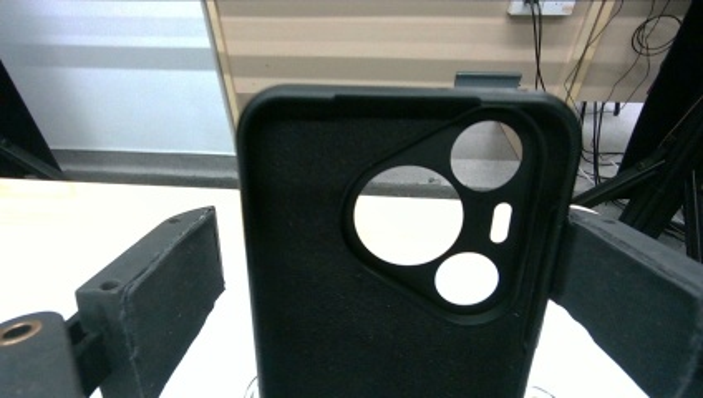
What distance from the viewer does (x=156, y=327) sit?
0.204ft

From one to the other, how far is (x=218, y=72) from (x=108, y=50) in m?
0.379

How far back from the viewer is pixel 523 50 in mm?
1130

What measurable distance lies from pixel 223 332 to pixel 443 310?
16.5cm

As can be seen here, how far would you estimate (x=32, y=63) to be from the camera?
4.226 feet

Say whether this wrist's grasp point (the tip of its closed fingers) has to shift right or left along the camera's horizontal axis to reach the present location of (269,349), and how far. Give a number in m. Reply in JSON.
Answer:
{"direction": "left", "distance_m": 0.030}

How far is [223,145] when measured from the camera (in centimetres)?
144.4

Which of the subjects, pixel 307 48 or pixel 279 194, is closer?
pixel 279 194

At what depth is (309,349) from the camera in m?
0.092

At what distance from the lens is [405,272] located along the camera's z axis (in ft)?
0.290

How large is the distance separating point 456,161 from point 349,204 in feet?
5.032

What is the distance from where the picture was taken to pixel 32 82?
133.2cm

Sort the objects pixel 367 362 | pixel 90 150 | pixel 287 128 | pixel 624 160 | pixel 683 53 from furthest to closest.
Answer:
pixel 90 150 > pixel 624 160 > pixel 683 53 > pixel 367 362 > pixel 287 128

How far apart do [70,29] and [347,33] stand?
36.78 inches

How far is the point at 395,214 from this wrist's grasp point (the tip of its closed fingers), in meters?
0.204

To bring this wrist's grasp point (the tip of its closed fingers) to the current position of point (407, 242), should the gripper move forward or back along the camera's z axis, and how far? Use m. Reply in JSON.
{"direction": "forward", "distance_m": 0.167}

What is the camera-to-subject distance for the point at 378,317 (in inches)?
3.54

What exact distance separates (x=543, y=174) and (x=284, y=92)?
5.7 cm

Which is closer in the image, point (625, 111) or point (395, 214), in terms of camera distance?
point (395, 214)

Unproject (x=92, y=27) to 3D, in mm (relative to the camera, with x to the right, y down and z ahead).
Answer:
(-864, -573, 1195)

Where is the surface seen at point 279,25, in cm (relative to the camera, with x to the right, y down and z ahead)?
(-23.2, -56.3, 116.9)

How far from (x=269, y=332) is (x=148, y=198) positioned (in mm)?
311

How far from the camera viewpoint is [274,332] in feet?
0.296

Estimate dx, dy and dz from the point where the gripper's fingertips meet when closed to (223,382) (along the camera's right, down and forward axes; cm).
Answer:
(-7.6, 9.0, 7.6)

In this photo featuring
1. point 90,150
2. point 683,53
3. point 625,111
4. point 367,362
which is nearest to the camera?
point 367,362

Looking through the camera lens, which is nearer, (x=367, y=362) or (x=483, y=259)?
(x=367, y=362)

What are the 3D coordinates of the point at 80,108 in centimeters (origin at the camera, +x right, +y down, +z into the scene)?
(-104.7, -34.9, 138.5)
